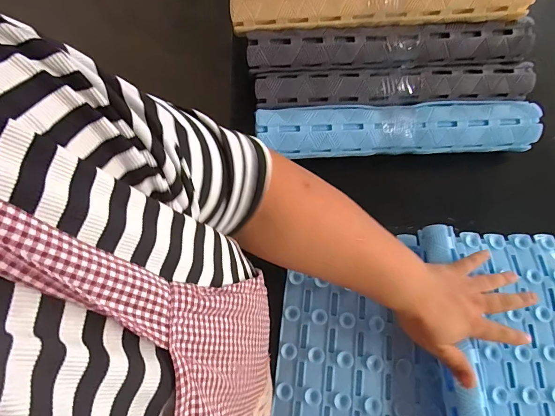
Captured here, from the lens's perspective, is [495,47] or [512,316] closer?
[512,316]

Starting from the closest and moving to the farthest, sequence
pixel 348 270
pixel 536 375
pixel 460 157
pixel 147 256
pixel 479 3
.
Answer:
pixel 147 256 < pixel 348 270 < pixel 536 375 < pixel 479 3 < pixel 460 157

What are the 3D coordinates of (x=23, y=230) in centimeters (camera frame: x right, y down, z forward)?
(-9.6, 0.8, 13.5)

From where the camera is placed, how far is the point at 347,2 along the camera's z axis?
0.471 metres

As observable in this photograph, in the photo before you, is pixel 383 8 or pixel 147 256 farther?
pixel 383 8

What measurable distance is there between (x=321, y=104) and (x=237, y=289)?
1.177 feet

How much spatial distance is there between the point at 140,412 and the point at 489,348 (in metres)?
0.427

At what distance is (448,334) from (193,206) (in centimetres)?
30.3

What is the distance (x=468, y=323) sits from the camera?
1.254 feet

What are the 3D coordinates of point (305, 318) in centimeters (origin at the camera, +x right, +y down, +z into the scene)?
(3.7, 14.4, 46.4)

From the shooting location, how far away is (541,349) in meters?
0.436

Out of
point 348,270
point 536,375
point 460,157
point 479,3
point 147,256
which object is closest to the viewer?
point 147,256

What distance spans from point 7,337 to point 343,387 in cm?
39.0

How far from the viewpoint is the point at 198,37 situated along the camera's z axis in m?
1.818

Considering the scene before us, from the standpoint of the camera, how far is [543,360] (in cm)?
43.3

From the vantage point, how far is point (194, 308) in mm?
199

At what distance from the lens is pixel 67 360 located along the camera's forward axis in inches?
5.43

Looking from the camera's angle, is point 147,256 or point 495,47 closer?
point 147,256

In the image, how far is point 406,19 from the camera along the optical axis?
1.604 ft

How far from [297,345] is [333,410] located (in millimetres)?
82

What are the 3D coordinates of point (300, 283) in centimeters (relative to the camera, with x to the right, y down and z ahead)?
(3.1, 10.1, 47.7)

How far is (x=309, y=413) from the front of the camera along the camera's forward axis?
0.428m

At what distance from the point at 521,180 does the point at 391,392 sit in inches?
14.44
